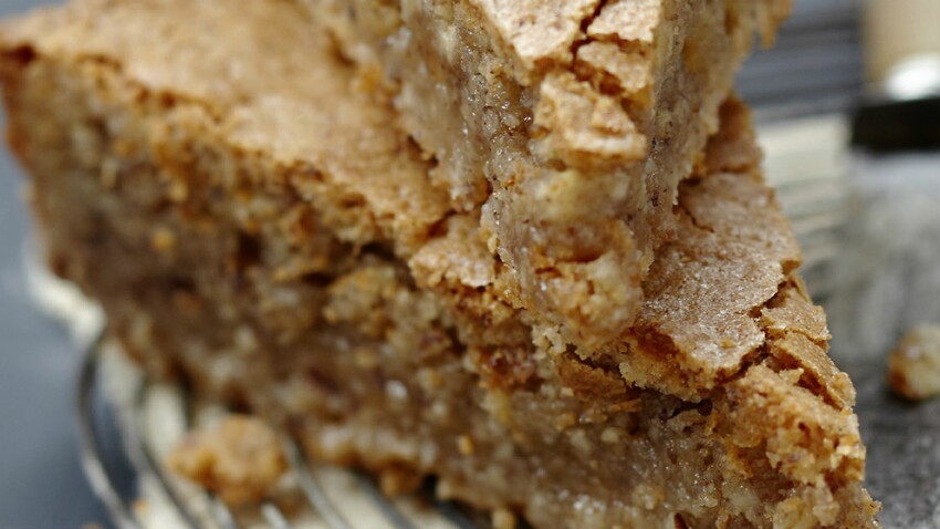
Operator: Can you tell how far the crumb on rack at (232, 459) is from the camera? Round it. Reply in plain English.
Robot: From the viewpoint of this photo, the crumb on rack at (232, 459) is 0.19 meters away.
